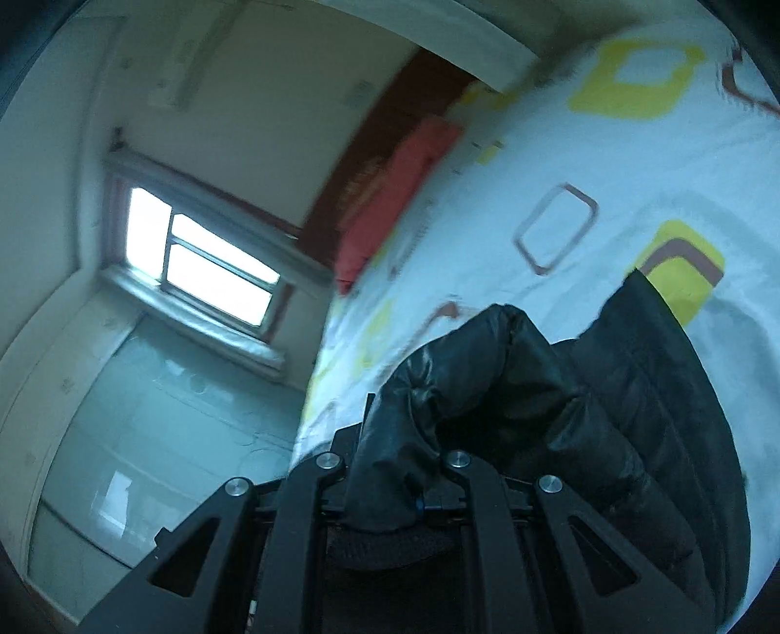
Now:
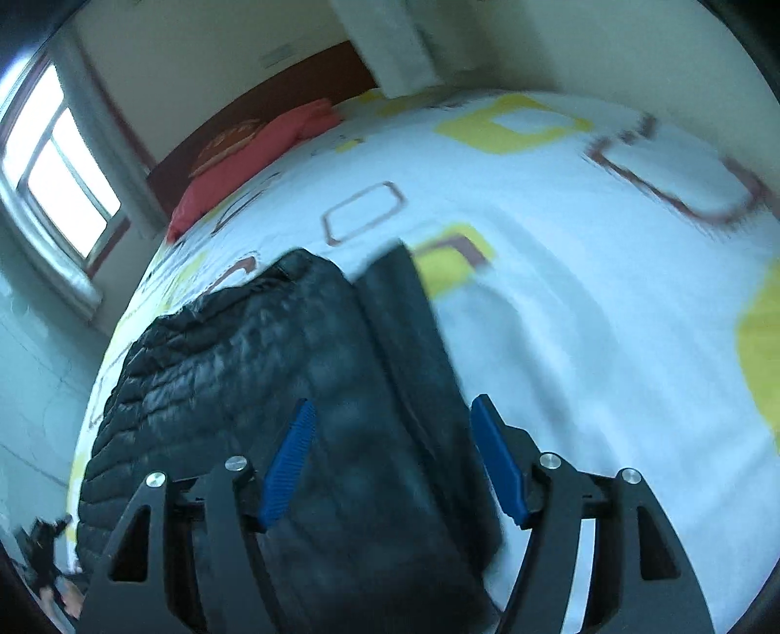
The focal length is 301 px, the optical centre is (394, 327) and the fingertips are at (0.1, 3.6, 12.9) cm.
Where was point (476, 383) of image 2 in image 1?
[736, 423]
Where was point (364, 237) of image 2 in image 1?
[575, 258]
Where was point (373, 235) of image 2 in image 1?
[583, 253]
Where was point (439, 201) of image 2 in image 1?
[629, 196]
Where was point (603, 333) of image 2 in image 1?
out of view
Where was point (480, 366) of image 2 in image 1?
[738, 401]
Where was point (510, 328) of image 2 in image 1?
[760, 351]
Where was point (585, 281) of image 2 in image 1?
out of view
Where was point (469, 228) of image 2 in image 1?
[682, 227]
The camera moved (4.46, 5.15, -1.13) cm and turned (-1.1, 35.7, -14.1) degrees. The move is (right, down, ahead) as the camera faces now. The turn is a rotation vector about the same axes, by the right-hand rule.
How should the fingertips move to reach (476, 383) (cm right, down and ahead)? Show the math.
Match in image 1: (736, 423)
Lens distortion: too large to triangulate
Depth: about 17.4 cm
Right of the camera: about 4.9 cm
Down from the camera: about 3.4 cm
From the fingertips = (right, down, depth) - fingertips = (4.9, 3.4, 17.4) - (0.1, 3.6, 12.9) = (4.8, -0.2, 4.5) cm
Would closing now pinch that exact spot? no
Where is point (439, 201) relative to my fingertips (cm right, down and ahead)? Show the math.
Match in image 1: (629, 196)
Lens distortion: large, but it has little effect on this depth
Corrected for the turn = (629, 196) rotated by (1.1, -35.7, 14.1) degrees = (426, 248)
Parallax in y = 248 - 201 = 47 px
Pixels from centre = 248 - 327 = -79 px
Depth = (focal length * move down - pixels from centre * move ahead) / parallax = (301 * 5.15 - (-79) * (-1.13)) / 47 = (1550.15 - 89.27) / 47 = 1460.88 / 47 = 31.1 cm
Right of the camera: about 5.0 cm
Down from the camera: about -14.0 cm
From the fingertips = (right, down, depth) - fingertips = (5.0, -14.0, 31.1) - (0.1, 3.6, 12.9) = (4.9, -17.6, 18.2) cm
Would closing now pinch that exact spot? no
